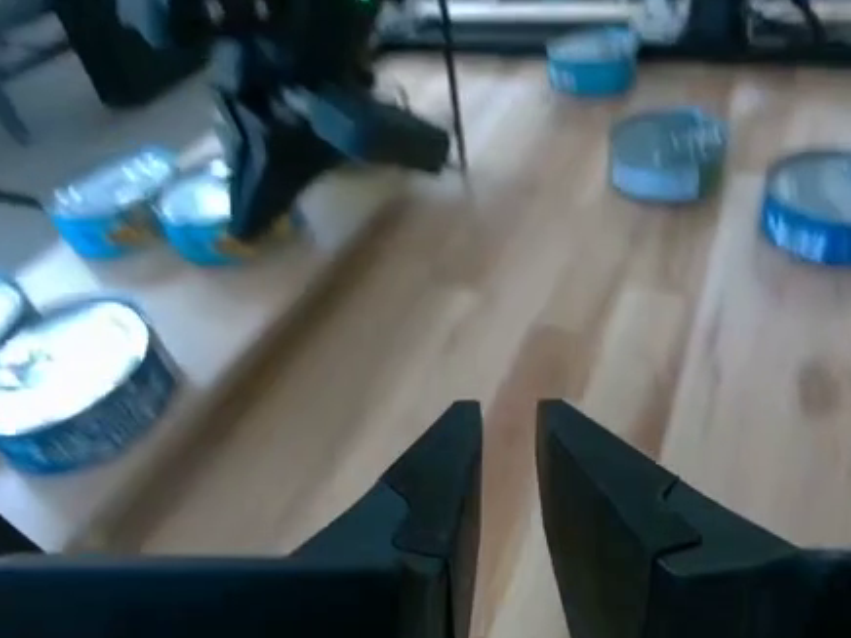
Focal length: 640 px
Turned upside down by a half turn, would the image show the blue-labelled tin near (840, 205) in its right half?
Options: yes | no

no

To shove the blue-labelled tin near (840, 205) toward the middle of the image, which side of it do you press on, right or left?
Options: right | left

right

